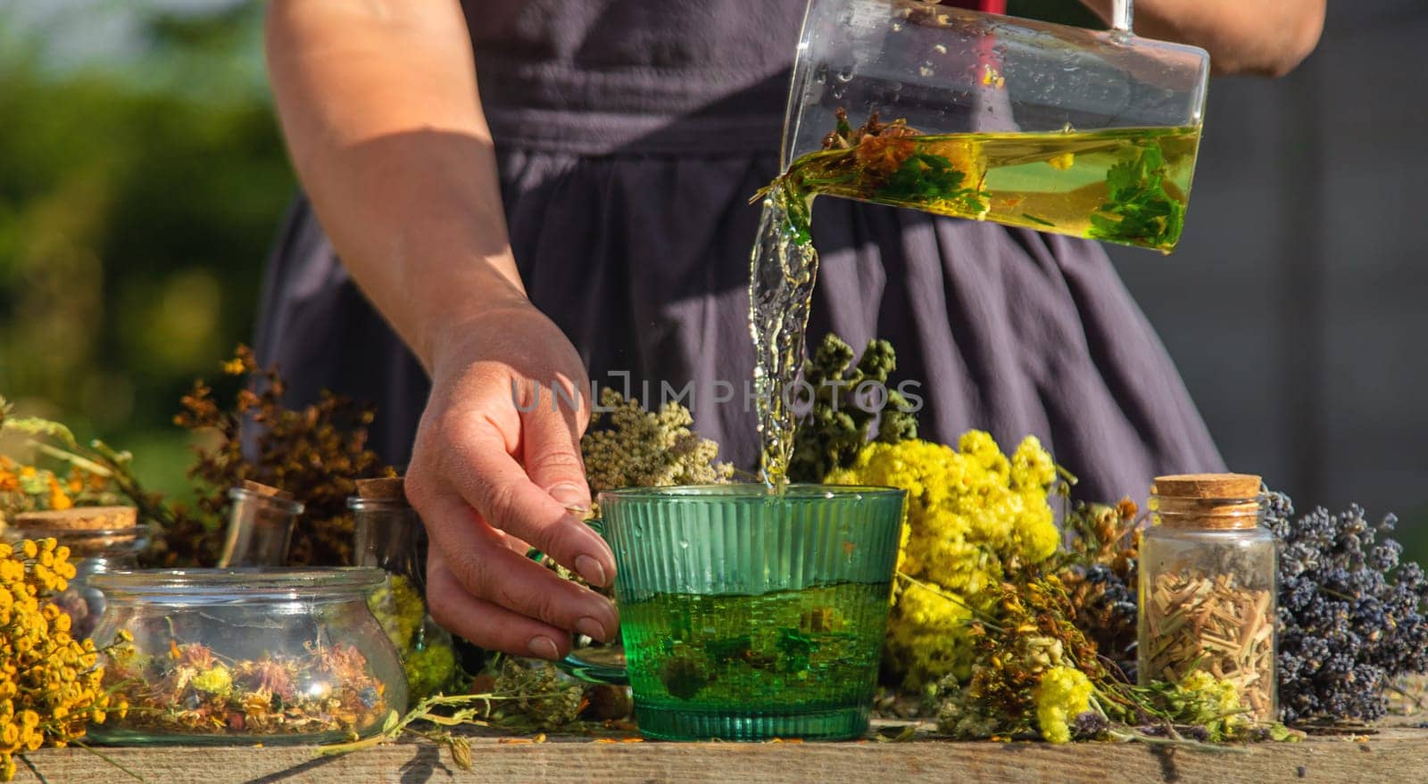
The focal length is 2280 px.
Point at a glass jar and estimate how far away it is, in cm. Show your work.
Location: (246, 657)
Opposite edges: (106, 655), (400, 660)
Apparent size = √((400 - 106)² + (660 - 655)²) = 294 px
Actual size ≈ 9.1 cm
Depth = focal length · actual size / apparent size = 2280 · 9.1 / 294 = 70.6 cm
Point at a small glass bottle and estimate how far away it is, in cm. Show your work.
Location: (1210, 589)
Opposite edges: (1196, 474), (1249, 717)
Apparent size = √((1249 - 1196)² + (717 - 474)²) = 249 px
Actual size ≈ 8.0 cm
Depth = focal length · actual size / apparent size = 2280 · 8.0 / 249 = 73.3 cm
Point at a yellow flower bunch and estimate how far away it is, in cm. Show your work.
Location: (956, 539)
Opposite edges: (916, 687), (984, 433)
Apparent size = √((984 - 916)² + (687 - 433)²) = 263 px
Actual size ≈ 9.2 cm
Depth = focal length · actual size / apparent size = 2280 · 9.2 / 263 = 79.8 cm
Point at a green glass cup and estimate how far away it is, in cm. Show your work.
Location: (750, 607)
Opposite edges: (568, 662), (890, 587)
Apparent size = √((890 - 568)² + (662 - 587)²) = 331 px
Actual size ≈ 10.3 cm
Depth = focal length · actual size / apparent size = 2280 · 10.3 / 331 = 70.9 cm
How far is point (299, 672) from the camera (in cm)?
70.8
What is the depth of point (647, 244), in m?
1.004
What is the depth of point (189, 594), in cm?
71.6
